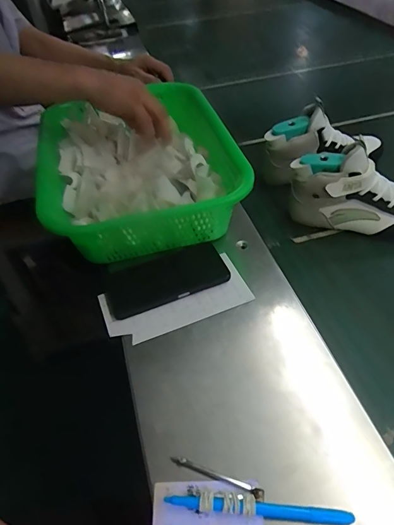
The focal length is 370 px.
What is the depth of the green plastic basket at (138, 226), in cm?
62.7
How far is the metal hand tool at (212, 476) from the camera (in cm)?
36.0
